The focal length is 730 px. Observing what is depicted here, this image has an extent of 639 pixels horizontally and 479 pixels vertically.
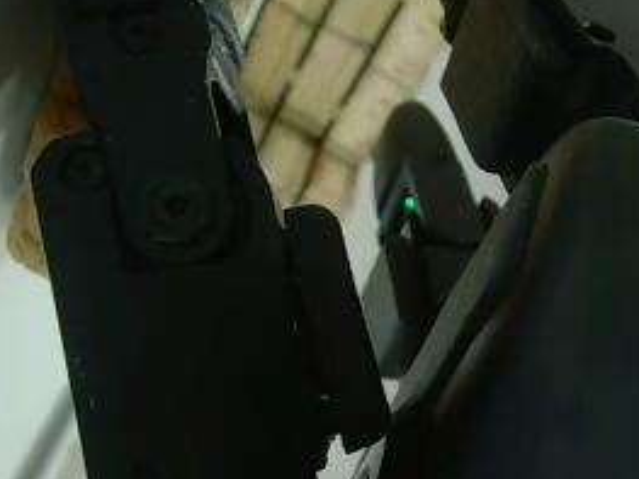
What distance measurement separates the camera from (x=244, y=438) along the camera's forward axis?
74 mm

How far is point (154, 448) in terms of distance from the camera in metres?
0.073

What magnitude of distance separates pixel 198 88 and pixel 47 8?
5.1 cm

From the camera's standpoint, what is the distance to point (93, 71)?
0.263 ft

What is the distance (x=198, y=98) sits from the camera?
0.264ft

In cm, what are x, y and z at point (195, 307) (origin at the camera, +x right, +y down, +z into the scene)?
(-1.3, 0.7, 7.7)

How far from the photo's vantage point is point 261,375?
7.5 cm

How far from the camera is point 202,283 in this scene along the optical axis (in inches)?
3.04

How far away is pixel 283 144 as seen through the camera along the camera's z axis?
351.7cm

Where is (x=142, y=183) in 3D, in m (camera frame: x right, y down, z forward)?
(-0.018, -0.006, 0.078)

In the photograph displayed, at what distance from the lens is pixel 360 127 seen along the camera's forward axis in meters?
3.419

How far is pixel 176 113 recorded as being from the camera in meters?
0.080

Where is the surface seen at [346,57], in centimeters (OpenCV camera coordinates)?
(12.3, -81.3, 333.9)
